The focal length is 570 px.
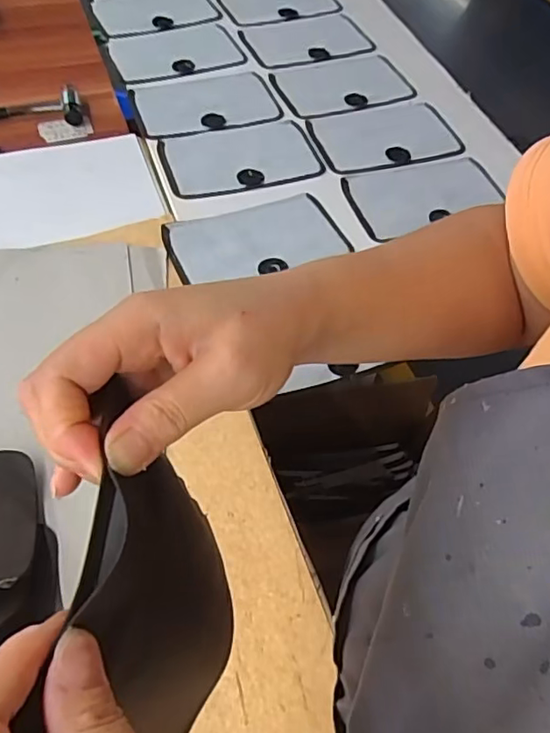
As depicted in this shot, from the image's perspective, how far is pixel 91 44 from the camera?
0.979 meters

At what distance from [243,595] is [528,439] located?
1.196 feet

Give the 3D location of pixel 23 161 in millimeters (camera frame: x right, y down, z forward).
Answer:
(-338, -275, 790)

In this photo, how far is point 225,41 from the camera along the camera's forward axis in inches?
39.30

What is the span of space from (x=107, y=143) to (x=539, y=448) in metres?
0.796

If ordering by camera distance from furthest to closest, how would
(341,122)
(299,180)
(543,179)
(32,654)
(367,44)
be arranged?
(367,44)
(341,122)
(299,180)
(543,179)
(32,654)

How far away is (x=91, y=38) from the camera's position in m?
0.990

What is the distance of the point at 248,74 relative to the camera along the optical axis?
947mm

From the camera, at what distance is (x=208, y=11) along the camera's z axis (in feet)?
3.473

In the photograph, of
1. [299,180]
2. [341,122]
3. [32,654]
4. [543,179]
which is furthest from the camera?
[341,122]

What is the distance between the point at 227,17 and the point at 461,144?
0.505m

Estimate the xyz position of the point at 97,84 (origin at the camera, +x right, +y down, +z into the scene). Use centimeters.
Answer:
(-27.5, -43.9, 91.6)

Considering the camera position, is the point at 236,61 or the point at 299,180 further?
the point at 236,61

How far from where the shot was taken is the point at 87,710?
0.151m

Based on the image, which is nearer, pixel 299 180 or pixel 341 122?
pixel 299 180

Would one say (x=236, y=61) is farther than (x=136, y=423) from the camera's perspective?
Yes

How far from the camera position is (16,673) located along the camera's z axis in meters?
0.151

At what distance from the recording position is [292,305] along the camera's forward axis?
0.796 feet

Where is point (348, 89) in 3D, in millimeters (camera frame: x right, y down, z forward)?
(119, -444, 934)

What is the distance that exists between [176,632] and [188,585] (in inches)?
1.16

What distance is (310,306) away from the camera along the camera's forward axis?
249 mm

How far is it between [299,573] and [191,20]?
97.3 cm

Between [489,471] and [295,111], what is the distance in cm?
81.0
